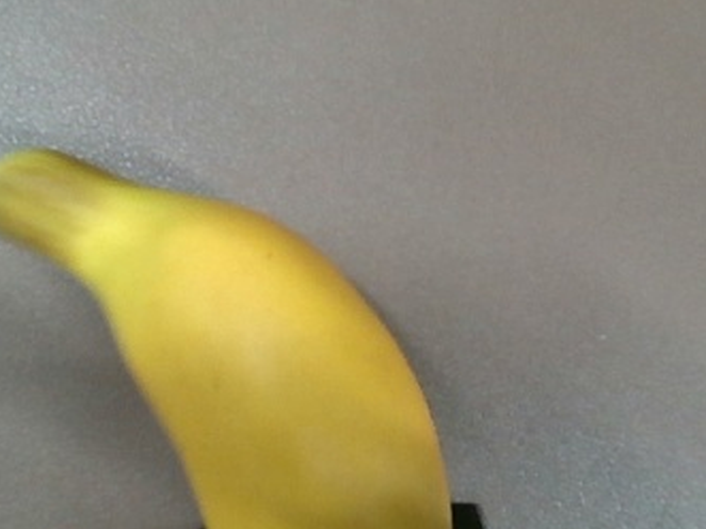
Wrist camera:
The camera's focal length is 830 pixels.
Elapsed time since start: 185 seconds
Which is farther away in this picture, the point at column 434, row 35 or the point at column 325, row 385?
point at column 434, row 35
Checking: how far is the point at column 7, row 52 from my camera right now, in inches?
6.2
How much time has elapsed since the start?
185 seconds
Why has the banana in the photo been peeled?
The banana hasn't been peeled; its skin is still on in the part that can be seen.
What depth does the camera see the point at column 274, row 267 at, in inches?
5.0
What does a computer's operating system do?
It manages the computer's hardware and lets other programs run on it.
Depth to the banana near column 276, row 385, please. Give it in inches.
4.8
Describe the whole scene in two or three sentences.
A single piece of curved fruit, a banana, lies on a plain, slightly speckled surface, with its lower end cut off by the frame. A small dark shape shows at the bottom edge beside it, and the rest of the view is empty.
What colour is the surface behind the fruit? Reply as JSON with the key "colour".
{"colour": "grey"}
